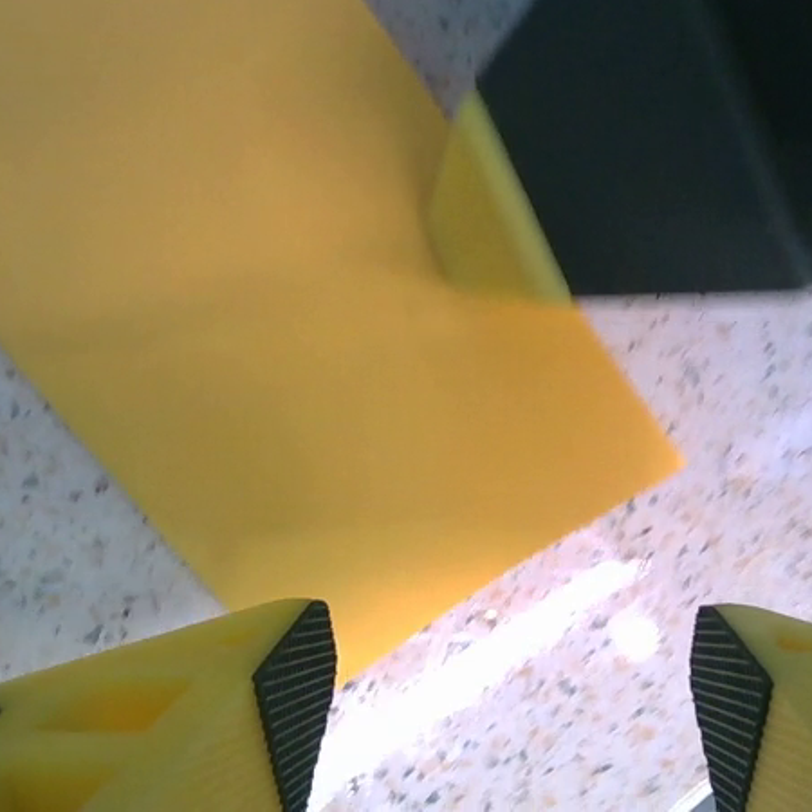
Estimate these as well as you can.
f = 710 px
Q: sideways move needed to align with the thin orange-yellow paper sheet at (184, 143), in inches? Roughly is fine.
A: It's 3 inches to the left.
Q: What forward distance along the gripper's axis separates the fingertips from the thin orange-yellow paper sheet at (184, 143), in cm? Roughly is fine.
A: 9 centimeters more.
